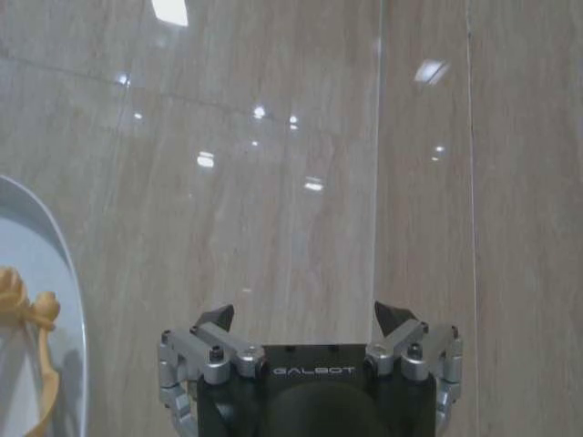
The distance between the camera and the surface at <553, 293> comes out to 12 inches.
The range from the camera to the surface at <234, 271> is 25 inches.
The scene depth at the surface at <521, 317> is 13 inches.
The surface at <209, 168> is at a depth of 26 inches.
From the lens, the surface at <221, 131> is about 27 inches away.
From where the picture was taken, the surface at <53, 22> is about 27 inches away.
